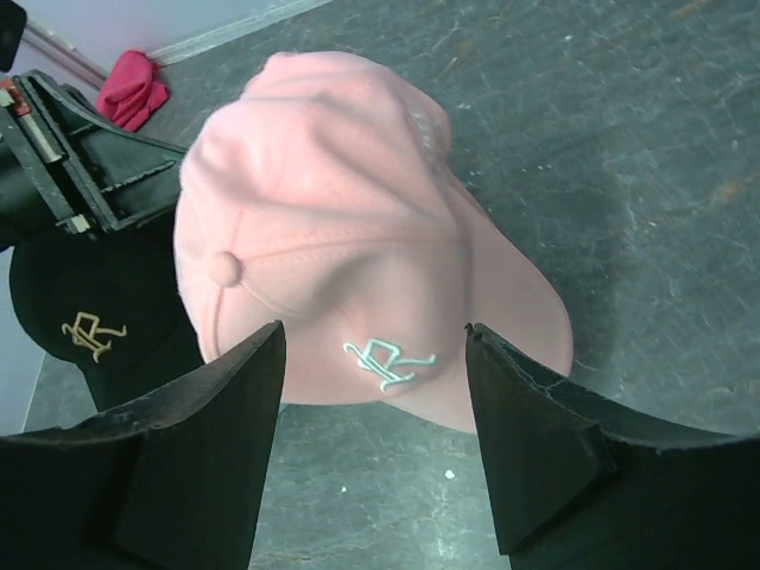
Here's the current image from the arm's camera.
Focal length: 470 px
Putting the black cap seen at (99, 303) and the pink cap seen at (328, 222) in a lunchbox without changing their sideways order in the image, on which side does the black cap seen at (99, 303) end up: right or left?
left
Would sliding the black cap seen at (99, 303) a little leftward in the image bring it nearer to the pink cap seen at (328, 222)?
no
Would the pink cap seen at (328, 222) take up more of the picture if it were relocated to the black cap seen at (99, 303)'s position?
no
